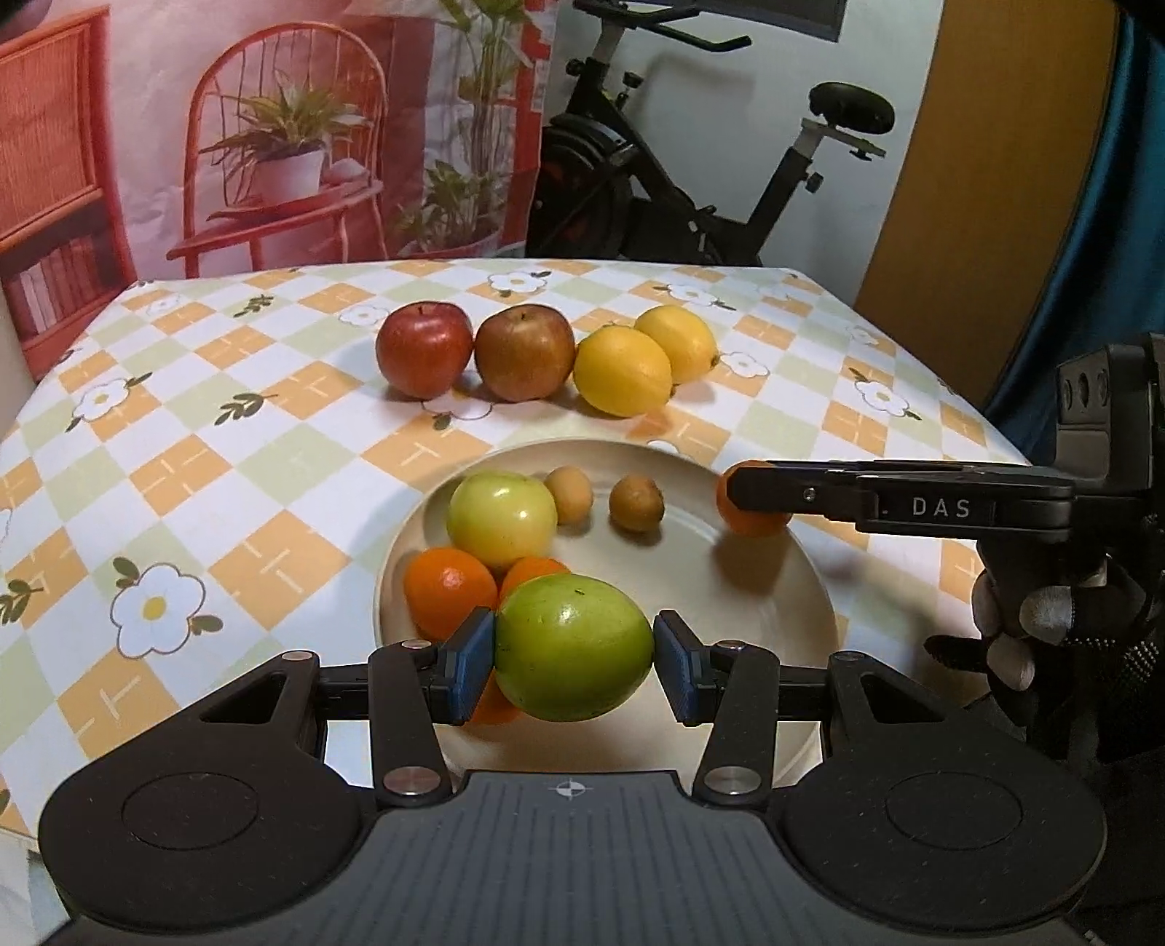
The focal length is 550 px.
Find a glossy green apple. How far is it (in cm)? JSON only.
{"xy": [573, 658], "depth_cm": 13.1}
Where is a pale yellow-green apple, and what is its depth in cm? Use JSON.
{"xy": [502, 520], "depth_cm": 22.4}
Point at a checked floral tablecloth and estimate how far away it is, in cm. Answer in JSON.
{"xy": [218, 466], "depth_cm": 27.8}
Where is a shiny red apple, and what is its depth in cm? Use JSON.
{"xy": [424, 349], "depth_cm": 30.6}
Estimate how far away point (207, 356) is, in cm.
36.0
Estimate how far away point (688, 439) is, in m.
0.35
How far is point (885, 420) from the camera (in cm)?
40.8
